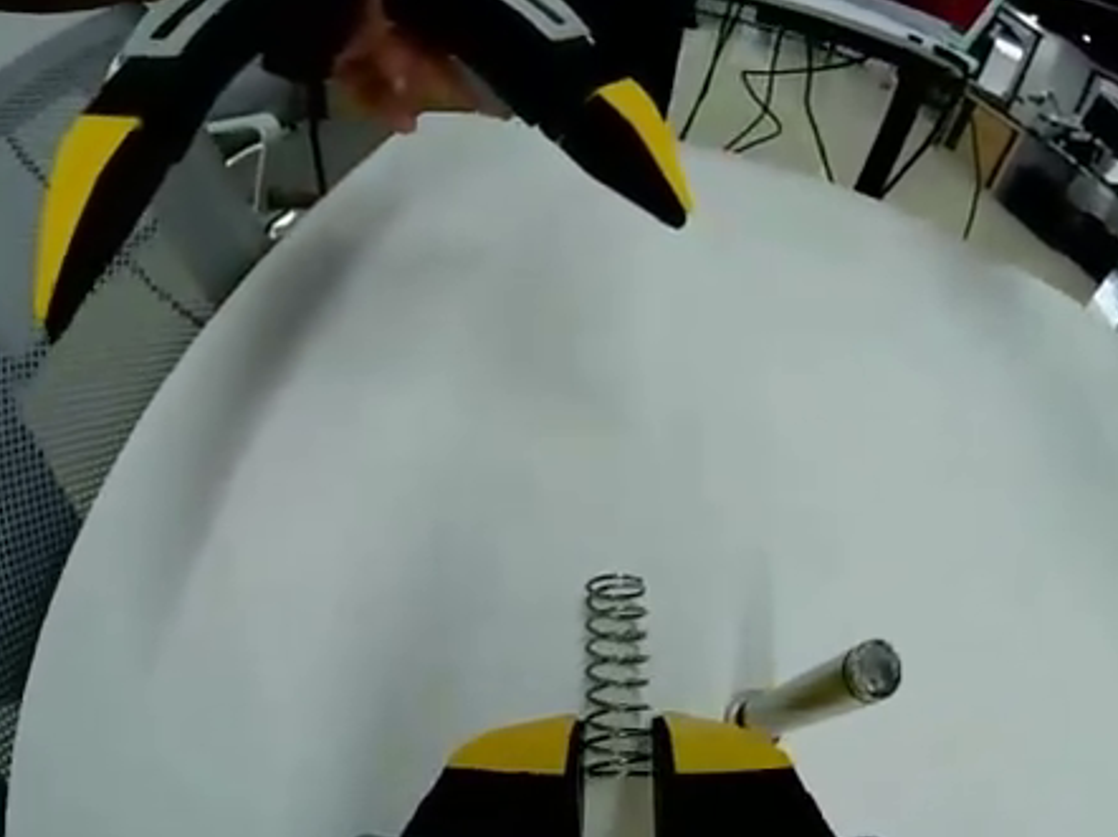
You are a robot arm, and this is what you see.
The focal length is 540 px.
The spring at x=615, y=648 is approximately 0.016 metres in width.
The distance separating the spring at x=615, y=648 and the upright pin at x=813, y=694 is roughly 0.056 metres.
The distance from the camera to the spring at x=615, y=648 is 0.133 metres.
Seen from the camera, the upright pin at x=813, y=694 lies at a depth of 0.091 metres.
